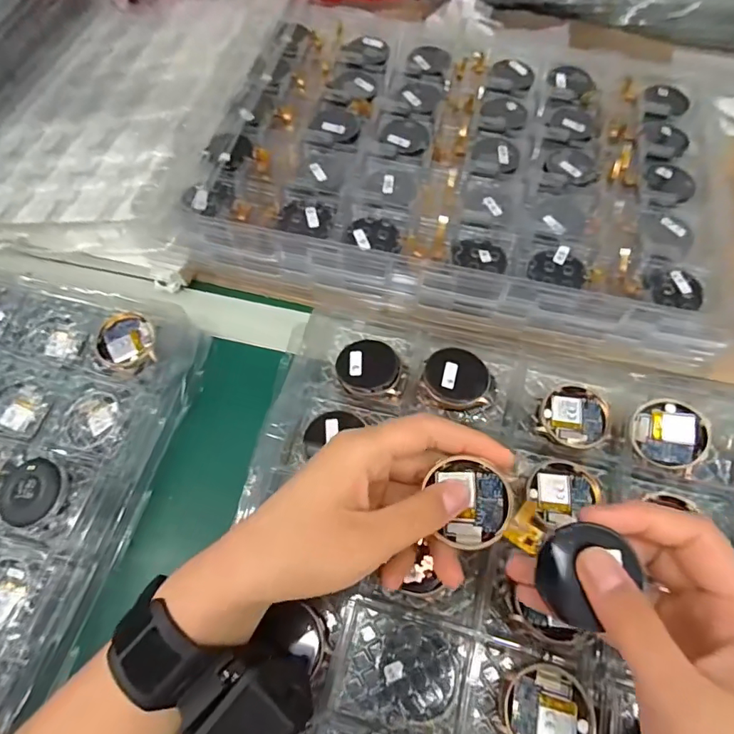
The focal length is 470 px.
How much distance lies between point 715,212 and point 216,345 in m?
0.415

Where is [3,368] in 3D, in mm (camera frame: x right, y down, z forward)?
(-274, 1, 356)

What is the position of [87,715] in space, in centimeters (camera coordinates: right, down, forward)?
(-12.8, 16.0, 21.6)

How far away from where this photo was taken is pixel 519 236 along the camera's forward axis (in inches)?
14.56

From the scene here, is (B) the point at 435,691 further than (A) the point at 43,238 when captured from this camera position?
No

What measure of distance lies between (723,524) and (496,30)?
0.529 meters

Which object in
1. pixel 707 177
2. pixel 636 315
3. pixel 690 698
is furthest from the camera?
pixel 707 177

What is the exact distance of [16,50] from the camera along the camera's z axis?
0.495 m

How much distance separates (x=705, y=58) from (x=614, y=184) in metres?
0.282

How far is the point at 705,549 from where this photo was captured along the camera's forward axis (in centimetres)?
18.9

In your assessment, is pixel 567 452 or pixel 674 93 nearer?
pixel 567 452

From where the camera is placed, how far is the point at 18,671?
0.857 ft

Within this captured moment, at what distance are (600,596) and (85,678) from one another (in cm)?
23.4

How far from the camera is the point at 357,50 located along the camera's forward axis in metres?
0.455

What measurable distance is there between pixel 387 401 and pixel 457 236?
0.144 metres

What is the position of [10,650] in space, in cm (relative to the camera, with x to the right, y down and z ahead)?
(-20.1, 16.0, 26.6)

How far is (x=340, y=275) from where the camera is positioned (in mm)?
361

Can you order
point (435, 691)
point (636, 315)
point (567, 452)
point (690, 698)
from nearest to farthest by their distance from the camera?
1. point (690, 698)
2. point (435, 691)
3. point (567, 452)
4. point (636, 315)

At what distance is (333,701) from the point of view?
249 millimetres

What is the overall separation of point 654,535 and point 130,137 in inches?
18.16

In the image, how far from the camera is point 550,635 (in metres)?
0.254

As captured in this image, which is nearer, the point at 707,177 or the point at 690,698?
the point at 690,698

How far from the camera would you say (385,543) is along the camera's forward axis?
0.693 ft
